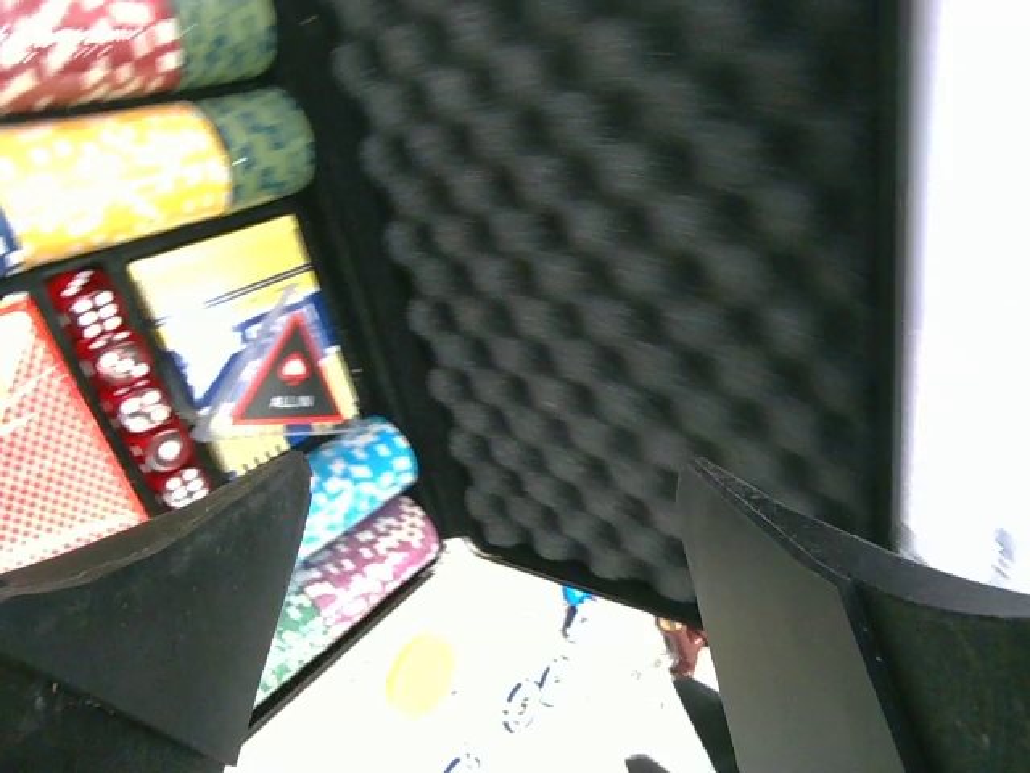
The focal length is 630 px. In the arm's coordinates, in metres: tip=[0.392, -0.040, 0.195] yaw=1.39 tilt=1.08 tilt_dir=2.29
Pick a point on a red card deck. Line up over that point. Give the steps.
Red card deck: pixel (66, 491)
Spot straight below the gripper: (218, 416)
Error right in the picture ≈ -0.051 m
Error up in the picture ≈ -0.021 m
Picture right, in the arm's axes = (cos(yaw), sin(yaw)) = (cos(1.39), sin(1.39)) = (0.180, 0.984)
Picture up, in the arm's axes = (-sin(yaw), cos(yaw)) = (-0.984, 0.180)
Move = error right * picture right + error up * picture up = -0.051 * (0.180, 0.984) + (-0.021) * (-0.984, 0.180) = (0.011, -0.054) m
Goal = tip + move = (0.392, -0.040) + (0.011, -0.054) = (0.403, -0.094) m
Length of the move = sqrt(0.011^2 + (-0.054)^2) = 0.055 m
Lined up before moving (within 0.02 m)? 0.055 >= 0.02, so no
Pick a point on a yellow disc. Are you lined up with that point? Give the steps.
Yellow disc: pixel (420, 677)
Spot straight below the gripper: (218, 416)
Error right in the picture ≈ 0.128 m
Error up in the picture ≈ -0.180 m
Picture right, in the arm's axes = (cos(yaw), sin(yaw)) = (cos(1.39), sin(1.39)) = (0.180, 0.984)
Picture up, in the arm's axes = (-sin(yaw), cos(yaw)) = (-0.984, 0.180)
Move = error right * picture right + error up * picture up = 0.128 * (0.180, 0.984) + (-0.180) * (-0.984, 0.180) = (0.200, 0.094) m
Goal = tip + move = (0.392, -0.040) + (0.200, 0.094) = (0.592, 0.054) m
Length of the move = sqrt(0.200^2 + 0.094^2) = 0.221 m
Lined up (within 0.02 m)? 0.221 >= 0.02, so no
